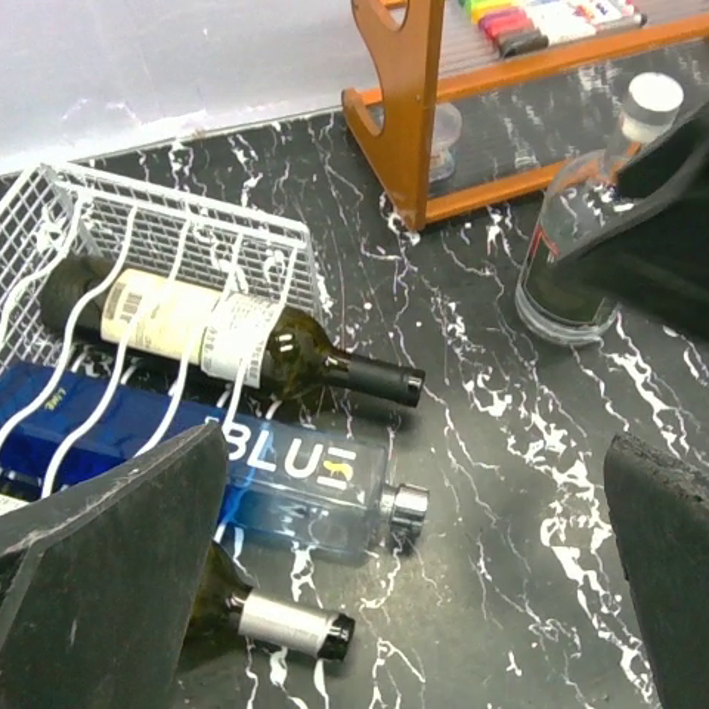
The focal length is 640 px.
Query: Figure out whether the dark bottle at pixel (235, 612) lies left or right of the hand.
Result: left
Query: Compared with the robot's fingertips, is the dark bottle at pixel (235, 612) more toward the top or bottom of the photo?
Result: The dark bottle at pixel (235, 612) is nearer the bottom of the photo than the robot's fingertips.
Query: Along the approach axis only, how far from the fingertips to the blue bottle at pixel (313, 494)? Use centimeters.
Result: Close to 11.5 centimeters.
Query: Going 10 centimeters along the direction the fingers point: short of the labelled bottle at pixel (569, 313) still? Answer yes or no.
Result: yes
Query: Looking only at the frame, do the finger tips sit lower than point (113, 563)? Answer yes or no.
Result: No.
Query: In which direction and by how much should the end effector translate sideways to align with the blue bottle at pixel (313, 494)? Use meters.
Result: Approximately 0.067 meters to the left.
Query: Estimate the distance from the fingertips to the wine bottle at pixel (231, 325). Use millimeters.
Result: It measures 344 millimeters.
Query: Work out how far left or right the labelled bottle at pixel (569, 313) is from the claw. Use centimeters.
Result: About 12.3 centimeters to the right.
